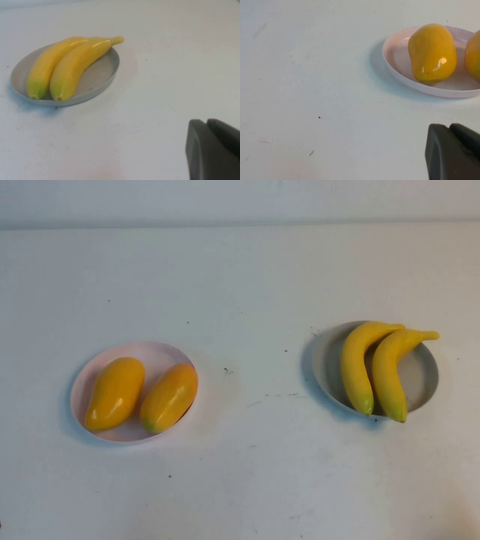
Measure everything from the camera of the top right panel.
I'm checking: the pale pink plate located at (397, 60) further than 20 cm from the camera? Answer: Yes.
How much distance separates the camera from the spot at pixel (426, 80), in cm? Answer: Somewhere near 29.5 cm.
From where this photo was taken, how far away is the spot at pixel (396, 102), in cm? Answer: Around 29.8 cm.
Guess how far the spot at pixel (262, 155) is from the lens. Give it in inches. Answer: That's 9.6 in.
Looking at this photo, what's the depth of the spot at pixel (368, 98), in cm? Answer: 30.5 cm or so.
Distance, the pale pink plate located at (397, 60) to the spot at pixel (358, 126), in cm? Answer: It comes to 15.0 cm.
